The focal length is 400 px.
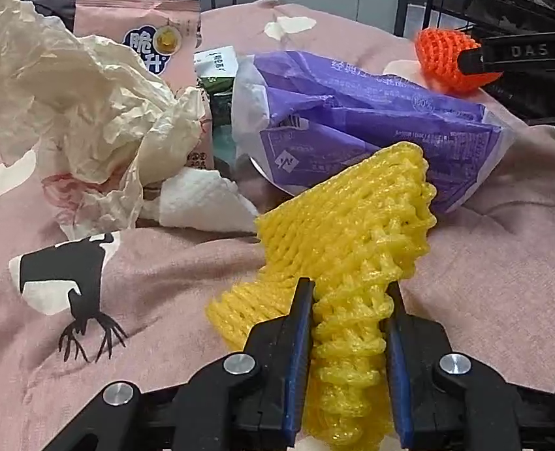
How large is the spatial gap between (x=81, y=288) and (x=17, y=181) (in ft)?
0.585

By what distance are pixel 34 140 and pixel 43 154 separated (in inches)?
0.43

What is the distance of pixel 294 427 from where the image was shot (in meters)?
0.070

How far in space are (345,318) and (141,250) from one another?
136mm

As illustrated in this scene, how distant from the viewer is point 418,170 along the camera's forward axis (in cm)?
11.7

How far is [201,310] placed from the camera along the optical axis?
7.34 inches

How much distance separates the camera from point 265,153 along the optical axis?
0.228m

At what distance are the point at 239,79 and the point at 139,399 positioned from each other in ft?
0.560

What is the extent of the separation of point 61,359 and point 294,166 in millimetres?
165

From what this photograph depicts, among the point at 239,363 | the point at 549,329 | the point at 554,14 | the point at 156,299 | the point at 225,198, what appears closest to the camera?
the point at 239,363

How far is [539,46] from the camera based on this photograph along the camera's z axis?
0.171 meters

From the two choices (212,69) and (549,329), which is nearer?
(549,329)

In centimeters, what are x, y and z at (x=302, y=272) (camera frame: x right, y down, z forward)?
(0.8, 1.6, 13.3)

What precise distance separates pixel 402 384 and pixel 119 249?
6.49 inches

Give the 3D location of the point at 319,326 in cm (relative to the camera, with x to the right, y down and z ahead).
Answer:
(1.1, 2.7, 10.6)

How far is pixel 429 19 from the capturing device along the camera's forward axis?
733mm

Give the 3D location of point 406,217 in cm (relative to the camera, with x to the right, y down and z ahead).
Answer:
(3.6, -0.2, 11.0)

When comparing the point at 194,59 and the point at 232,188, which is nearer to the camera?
the point at 232,188

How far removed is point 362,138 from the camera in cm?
19.7

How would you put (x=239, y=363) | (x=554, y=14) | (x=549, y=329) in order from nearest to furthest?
1. (x=239, y=363)
2. (x=549, y=329)
3. (x=554, y=14)

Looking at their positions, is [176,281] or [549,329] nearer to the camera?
[549,329]

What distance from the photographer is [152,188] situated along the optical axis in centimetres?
22.0

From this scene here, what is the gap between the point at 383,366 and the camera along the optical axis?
9.3 centimetres
